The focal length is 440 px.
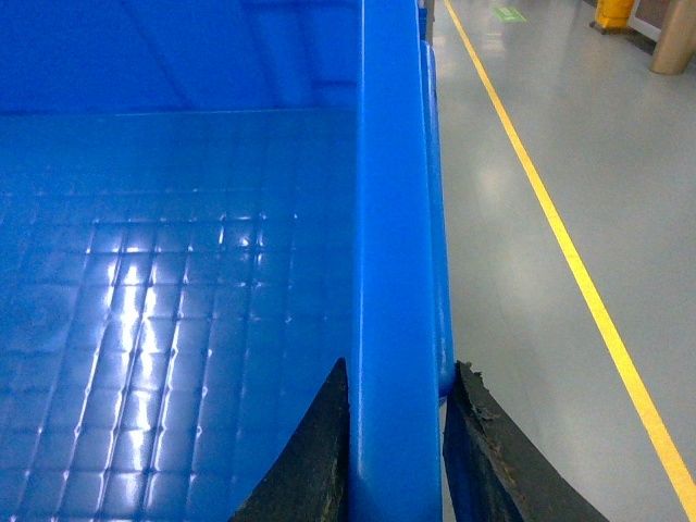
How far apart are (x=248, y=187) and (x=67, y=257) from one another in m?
0.12

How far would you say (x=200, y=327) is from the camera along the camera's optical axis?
0.796ft

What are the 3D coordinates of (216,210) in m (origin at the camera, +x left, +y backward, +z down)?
(0.088, -0.274, -0.038)

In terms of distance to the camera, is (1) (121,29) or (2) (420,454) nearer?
(2) (420,454)

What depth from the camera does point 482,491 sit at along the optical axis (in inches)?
2.82

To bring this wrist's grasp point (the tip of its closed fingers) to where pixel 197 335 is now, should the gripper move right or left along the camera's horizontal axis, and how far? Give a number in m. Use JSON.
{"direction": "left", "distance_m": 0.097}

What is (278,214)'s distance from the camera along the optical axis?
10.73 inches

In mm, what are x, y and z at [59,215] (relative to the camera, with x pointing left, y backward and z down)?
(198, -288, -37)

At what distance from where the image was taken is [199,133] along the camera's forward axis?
29.9 centimetres

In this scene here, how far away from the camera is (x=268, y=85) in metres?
0.29

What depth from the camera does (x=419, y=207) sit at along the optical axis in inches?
3.57

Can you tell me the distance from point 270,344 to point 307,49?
0.17 m

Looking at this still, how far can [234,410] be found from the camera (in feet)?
0.76

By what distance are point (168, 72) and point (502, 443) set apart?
30.5cm

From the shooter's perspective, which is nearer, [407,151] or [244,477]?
[407,151]

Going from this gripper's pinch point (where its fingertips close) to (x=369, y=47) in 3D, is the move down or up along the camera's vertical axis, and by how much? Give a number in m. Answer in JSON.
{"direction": "up", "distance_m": 0.079}

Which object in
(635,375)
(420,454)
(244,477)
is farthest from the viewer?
(635,375)

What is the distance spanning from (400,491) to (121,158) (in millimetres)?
311

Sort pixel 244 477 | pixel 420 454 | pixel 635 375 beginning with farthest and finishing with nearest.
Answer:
pixel 635 375 > pixel 244 477 > pixel 420 454

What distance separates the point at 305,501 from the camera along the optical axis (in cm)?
6.1

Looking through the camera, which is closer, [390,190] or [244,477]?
[390,190]

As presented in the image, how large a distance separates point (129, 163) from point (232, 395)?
0.594ft

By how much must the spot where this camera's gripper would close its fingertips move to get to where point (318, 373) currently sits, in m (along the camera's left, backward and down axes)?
(0.030, -0.138, 0.034)

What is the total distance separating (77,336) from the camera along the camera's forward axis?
9.72 inches

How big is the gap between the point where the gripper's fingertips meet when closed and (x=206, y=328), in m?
0.17

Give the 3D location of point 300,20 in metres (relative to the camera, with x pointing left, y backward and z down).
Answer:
(0.031, -0.238, -0.138)

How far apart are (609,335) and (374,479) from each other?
1.39 metres
